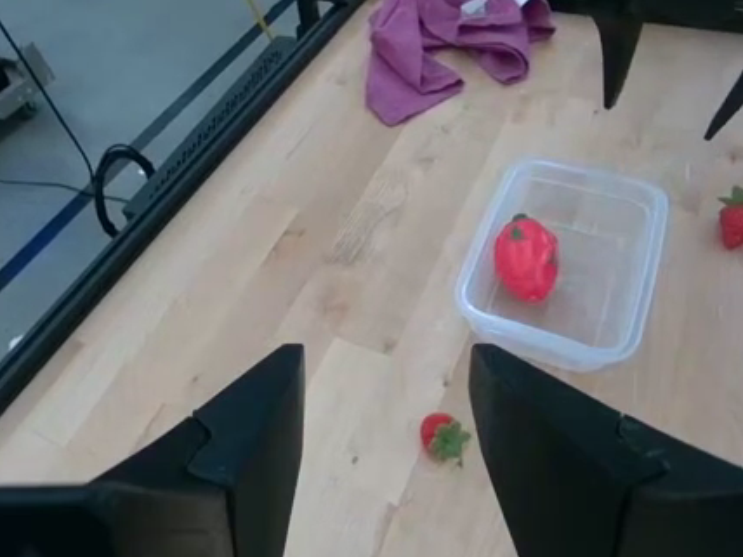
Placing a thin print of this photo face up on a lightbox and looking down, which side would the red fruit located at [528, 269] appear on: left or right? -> right
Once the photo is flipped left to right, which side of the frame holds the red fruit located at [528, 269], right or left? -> left
